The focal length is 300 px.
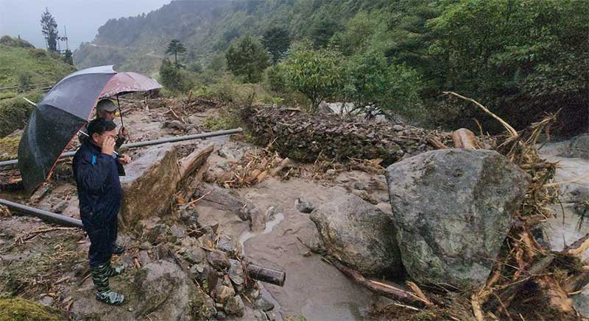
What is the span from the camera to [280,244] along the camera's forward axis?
16.0 feet

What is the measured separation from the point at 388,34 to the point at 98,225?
1762 centimetres

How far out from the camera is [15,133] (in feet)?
41.8

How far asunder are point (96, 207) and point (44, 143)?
617 millimetres

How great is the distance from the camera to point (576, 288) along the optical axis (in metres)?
3.70

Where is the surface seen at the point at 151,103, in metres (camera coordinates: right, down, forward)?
(-7.66, -3.07, 15.98)

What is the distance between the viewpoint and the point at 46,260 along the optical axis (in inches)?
124

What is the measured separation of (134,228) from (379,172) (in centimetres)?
584

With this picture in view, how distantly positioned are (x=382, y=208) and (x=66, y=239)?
5162 mm

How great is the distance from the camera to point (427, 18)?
51.7 feet

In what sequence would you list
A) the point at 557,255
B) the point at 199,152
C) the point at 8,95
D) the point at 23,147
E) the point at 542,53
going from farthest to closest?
the point at 8,95, the point at 542,53, the point at 199,152, the point at 557,255, the point at 23,147

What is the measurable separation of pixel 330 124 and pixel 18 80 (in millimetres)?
35089

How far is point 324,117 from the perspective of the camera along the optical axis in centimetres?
937

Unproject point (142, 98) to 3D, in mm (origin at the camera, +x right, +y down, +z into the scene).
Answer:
(-9034, -3675, 17750)

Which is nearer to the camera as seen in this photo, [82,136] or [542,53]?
[82,136]

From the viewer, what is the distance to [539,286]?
348 centimetres

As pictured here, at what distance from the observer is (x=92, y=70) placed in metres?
2.64

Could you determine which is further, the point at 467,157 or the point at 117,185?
the point at 467,157

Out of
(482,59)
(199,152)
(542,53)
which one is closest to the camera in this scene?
(199,152)

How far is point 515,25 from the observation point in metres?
11.1

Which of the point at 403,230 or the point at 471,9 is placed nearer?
the point at 403,230

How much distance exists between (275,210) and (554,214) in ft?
16.1

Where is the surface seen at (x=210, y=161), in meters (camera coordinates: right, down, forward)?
(-2.30, 0.02, 8.23)
